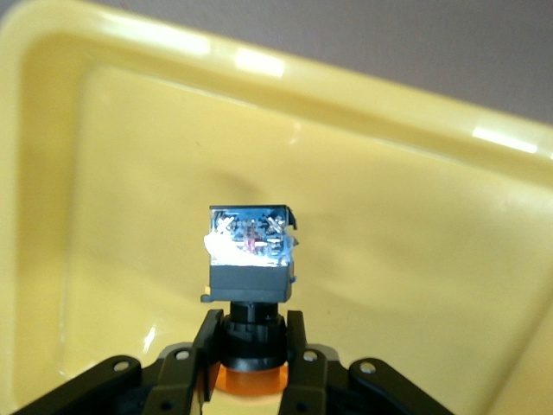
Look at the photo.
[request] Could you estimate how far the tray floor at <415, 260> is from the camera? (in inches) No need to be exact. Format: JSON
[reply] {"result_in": 8}
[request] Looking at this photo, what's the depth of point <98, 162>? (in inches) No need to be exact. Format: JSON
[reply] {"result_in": 8}
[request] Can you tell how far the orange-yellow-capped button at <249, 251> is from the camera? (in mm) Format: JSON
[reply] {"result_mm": 131}
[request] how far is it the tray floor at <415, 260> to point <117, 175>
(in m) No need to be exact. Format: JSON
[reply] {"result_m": 0.18}
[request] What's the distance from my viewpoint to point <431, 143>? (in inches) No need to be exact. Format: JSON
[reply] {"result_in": 7}
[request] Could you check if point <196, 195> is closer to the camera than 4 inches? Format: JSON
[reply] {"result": false}
